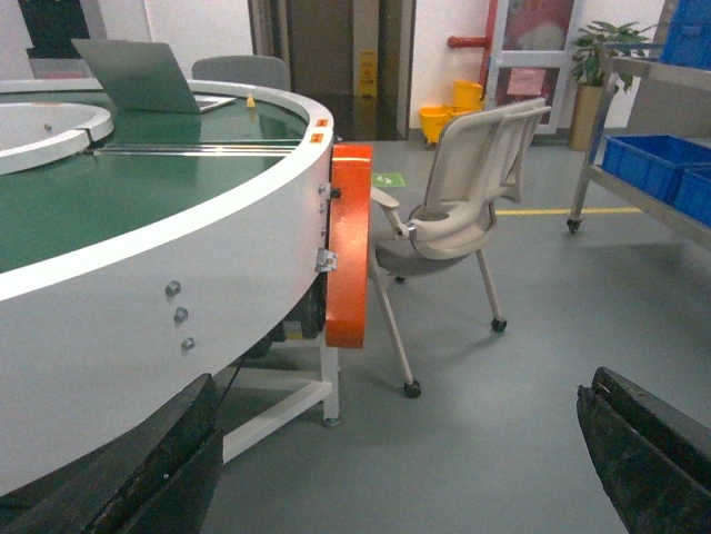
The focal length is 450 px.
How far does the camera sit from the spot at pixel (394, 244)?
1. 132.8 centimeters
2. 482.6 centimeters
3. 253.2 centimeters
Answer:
1. 132.8 centimeters
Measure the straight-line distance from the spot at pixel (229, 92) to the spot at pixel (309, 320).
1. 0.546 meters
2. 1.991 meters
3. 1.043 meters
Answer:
3. 1.043 meters
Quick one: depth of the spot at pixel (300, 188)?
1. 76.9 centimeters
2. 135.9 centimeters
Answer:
1. 76.9 centimeters
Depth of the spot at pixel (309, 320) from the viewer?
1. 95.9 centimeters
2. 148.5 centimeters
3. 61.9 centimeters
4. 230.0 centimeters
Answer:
1. 95.9 centimeters
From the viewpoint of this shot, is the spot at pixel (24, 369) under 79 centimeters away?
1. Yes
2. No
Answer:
1. Yes
